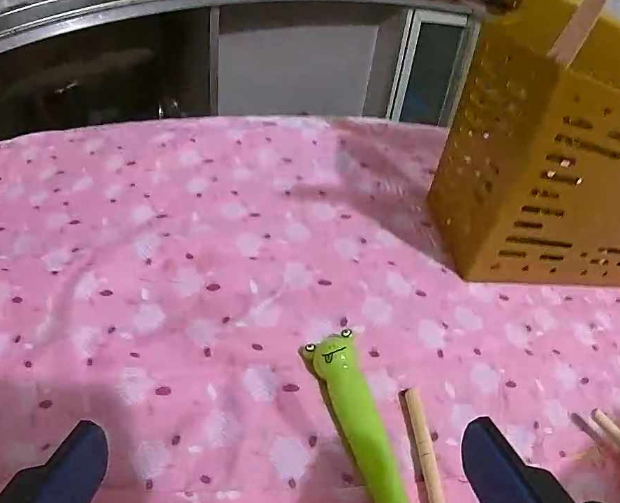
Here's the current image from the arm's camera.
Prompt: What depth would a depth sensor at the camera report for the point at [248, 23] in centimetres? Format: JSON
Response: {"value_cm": 88.6}

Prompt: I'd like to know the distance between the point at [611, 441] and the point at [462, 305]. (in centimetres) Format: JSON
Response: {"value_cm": 11.0}

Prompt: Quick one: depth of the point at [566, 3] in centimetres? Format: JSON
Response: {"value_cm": 18.7}

